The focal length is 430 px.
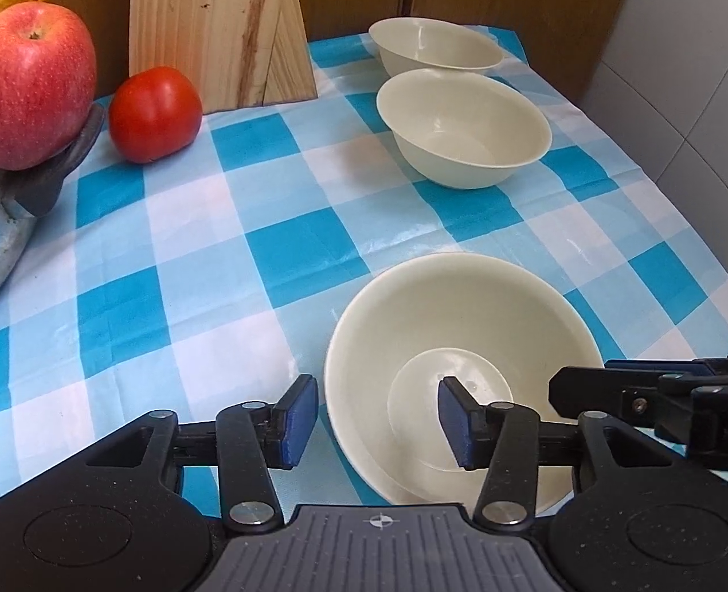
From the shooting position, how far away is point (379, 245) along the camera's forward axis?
0.242m

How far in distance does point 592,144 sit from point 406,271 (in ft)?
0.871

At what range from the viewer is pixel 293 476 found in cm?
17.4

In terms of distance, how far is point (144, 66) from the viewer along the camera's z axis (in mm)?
251

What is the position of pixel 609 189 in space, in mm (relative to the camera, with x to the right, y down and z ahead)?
(190, -82, 288)

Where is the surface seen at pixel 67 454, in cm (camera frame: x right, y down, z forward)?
(-14.7, 7.8, 16.5)

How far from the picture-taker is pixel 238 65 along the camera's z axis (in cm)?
27.6

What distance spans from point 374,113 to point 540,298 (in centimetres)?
21.2

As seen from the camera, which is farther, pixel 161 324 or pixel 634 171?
pixel 634 171

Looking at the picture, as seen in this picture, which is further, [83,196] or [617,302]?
[83,196]

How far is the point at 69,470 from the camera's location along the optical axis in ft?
0.209

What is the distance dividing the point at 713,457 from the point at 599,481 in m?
0.051

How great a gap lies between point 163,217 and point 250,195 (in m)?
0.058

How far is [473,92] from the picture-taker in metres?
0.279

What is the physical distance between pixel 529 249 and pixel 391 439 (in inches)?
5.90

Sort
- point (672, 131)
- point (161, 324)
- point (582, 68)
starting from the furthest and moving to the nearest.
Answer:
1. point (582, 68)
2. point (672, 131)
3. point (161, 324)

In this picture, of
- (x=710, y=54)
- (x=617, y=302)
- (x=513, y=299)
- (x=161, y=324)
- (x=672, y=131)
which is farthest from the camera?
(x=672, y=131)

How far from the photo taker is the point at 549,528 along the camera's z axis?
54mm

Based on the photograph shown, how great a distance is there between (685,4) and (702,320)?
47.1 centimetres

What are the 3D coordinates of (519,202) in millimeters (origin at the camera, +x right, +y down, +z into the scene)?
(103, -63, 269)

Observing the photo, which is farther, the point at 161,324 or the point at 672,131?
the point at 672,131

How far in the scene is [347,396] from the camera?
0.481 feet

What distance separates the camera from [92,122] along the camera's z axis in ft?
0.596
